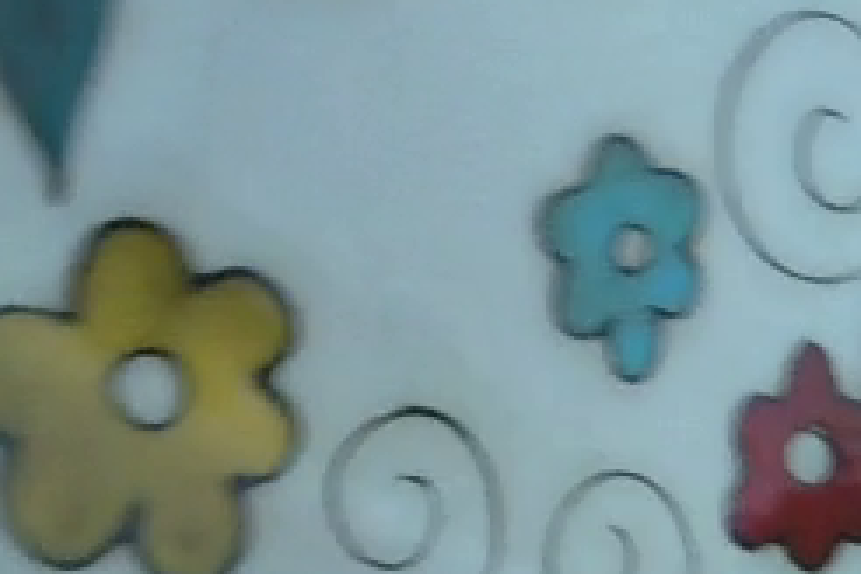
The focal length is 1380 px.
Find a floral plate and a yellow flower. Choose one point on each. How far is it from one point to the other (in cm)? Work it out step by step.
Floral plate: at (386, 264), depth ≈ 19.7 cm
Yellow flower: at (131, 404), depth ≈ 17.6 cm
Gap in the image plane ≈ 3.9 cm
Depth gap = 19.7 − 17.6 = 2.1 cm
Straight-line distance = √(gap in the image plane² + depth gap²) = √(3.9² + 2.1²) = 4.4 cm
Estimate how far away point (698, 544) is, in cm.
23.2
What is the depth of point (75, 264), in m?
0.172
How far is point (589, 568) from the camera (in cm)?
22.0
